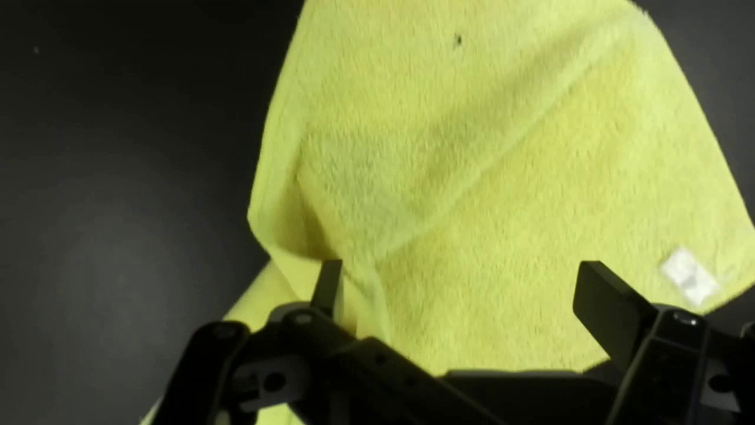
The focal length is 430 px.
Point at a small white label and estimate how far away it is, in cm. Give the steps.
Position in the image: (690, 275)
Edge pixels: (677, 288), (701, 265)
Size in pixels = √((701 - 677)² + (288 - 265)²) = 33 px
Real size ≈ 1.9 cm
Depth = focal length · real size / size in pixels = 430 · 1.9 / 33 = 24.8 cm
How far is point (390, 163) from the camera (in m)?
0.23
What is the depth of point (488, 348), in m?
0.25
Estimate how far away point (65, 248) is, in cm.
24.8
